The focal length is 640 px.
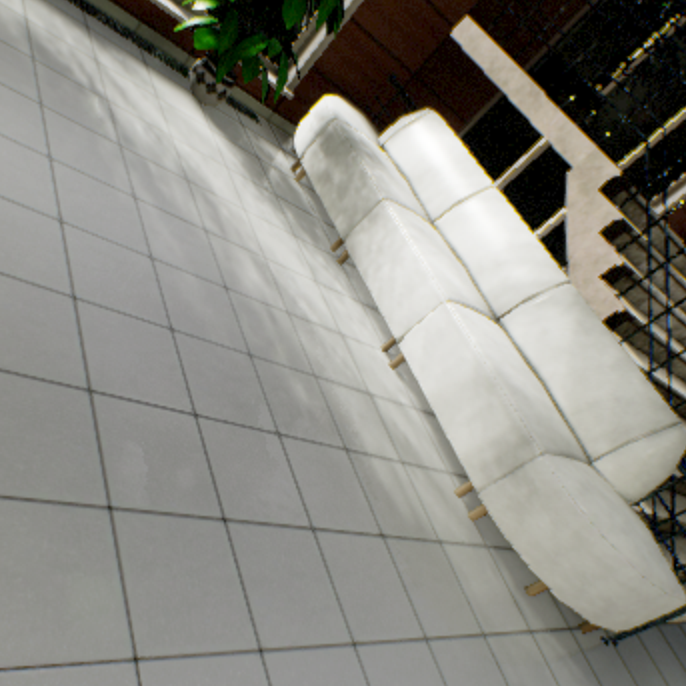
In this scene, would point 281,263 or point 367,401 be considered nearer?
point 367,401

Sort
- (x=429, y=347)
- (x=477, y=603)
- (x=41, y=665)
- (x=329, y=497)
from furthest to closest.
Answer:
1. (x=429, y=347)
2. (x=477, y=603)
3. (x=329, y=497)
4. (x=41, y=665)

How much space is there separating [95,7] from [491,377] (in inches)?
162

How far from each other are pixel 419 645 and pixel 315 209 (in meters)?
3.84

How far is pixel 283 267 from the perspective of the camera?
435 centimetres

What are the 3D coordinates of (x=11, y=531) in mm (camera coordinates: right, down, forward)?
(-959, 543, 1677)

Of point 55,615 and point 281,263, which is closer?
point 55,615

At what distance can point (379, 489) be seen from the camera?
11.0ft

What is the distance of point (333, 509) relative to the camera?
293 cm

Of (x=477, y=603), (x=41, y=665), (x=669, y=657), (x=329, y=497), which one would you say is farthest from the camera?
(x=669, y=657)

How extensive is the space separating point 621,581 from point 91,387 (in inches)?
115

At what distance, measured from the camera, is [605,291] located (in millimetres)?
4894

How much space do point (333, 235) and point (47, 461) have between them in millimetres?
3916

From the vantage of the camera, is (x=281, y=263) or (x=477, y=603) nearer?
(x=477, y=603)

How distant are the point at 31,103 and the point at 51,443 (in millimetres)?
2239

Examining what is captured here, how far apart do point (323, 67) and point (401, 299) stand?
9.31 ft

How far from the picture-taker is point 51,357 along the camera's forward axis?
7.37 feet

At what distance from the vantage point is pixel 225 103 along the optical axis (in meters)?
5.80

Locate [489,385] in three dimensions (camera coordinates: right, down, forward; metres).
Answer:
(0.83, 0.27, 3.98)

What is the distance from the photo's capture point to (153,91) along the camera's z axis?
4.75 m

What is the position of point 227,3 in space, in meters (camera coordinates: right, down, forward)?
(-0.94, -2.60, 5.14)

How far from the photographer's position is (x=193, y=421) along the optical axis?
261 centimetres

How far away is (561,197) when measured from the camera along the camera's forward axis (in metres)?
9.24
